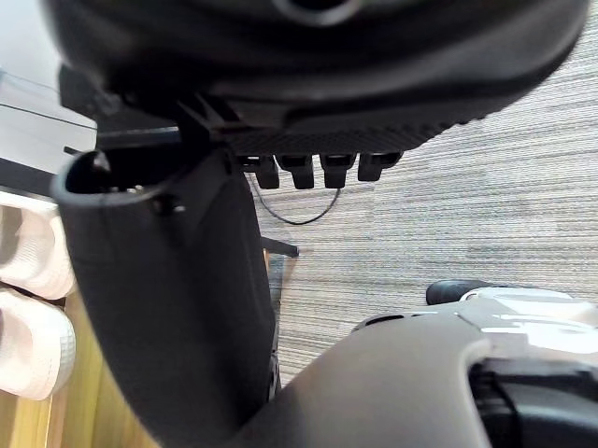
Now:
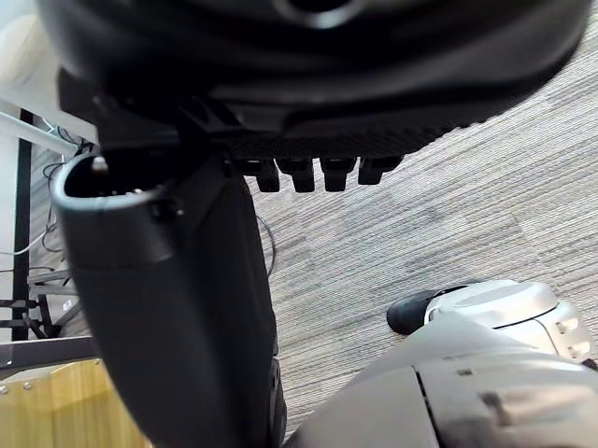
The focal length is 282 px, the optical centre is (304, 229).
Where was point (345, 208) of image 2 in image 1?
[428, 171]
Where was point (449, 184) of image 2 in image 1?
[556, 183]
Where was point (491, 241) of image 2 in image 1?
[572, 256]
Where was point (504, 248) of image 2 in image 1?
[583, 269]
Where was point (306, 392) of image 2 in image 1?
[323, 325]
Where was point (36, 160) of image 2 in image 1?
hidden
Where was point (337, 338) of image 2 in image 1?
[369, 291]
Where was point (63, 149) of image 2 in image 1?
hidden
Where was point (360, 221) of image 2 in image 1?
[438, 190]
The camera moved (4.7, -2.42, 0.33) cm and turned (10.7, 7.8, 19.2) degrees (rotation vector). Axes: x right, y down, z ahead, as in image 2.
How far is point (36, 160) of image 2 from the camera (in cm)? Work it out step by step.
Same point in image 1: hidden, so can't triangulate
Depth ≈ 123.6 cm
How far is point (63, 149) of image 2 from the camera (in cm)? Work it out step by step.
Same point in image 1: hidden, so can't triangulate
Depth ≈ 104.6 cm
